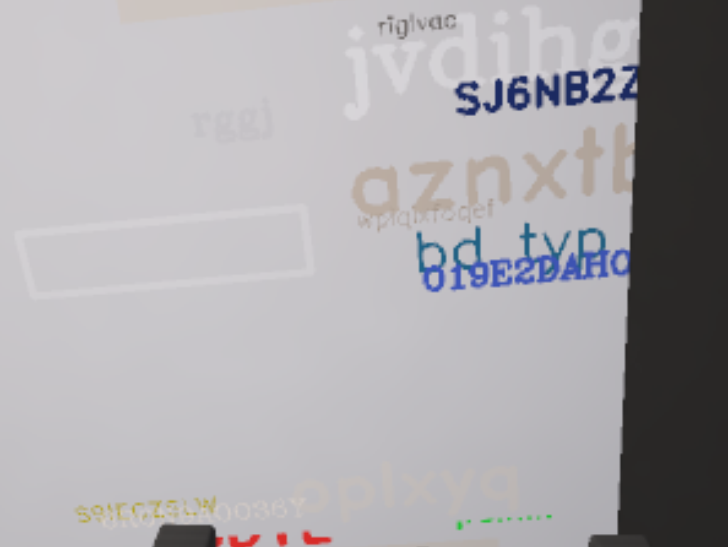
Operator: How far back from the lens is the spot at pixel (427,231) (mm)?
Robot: 151 millimeters
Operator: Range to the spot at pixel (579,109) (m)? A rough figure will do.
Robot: 0.14 meters
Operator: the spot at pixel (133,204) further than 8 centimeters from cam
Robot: yep
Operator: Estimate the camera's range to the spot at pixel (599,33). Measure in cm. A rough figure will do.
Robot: 14 centimeters
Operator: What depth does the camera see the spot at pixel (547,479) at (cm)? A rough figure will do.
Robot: 17 centimeters
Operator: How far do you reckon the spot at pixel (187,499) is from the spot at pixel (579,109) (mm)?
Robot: 124 millimeters
